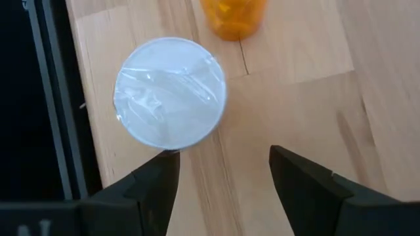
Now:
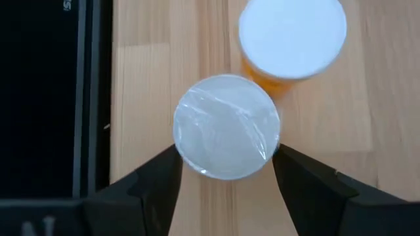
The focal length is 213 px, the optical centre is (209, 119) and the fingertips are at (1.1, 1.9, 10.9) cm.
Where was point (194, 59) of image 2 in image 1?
[155, 14]
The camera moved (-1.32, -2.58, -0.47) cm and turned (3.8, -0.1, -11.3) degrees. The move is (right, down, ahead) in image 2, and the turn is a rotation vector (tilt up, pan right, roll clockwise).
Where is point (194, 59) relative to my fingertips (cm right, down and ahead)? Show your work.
Same point in image 1: (155, 14)
Lens distortion: small
Without the rotation = (155, 14) rotated by (-3.8, 0.1, 11.3) degrees = (177, 23)
Disparity in y = 23 - 59 = -36 px
Pixels from centre = 23 - 119 = -96 px
Depth = (focal length * move down - pixels from centre * move ahead) / disparity = (213 * (-2.58) - (-96) * (-0.47)) / (-36) = (-549.54 - 45.12) / (-36) = -594.66 / (-36) = 16.5 cm
Right of the camera = (x - centre x) * depth / focal length = (194 - 209) * 16.5 / 213 = -1.2 cm
Down from the camera = (y - centre y) * depth / focal length = (59 - 119) * 16.5 / 213 = -4.6 cm
Offset = (right, down, depth) - fingertips = (-1.2, -4.6, 16.5) - (1.1, 1.9, 10.9) = (-2.3, -6.5, 5.6) cm
Between the fingers? no
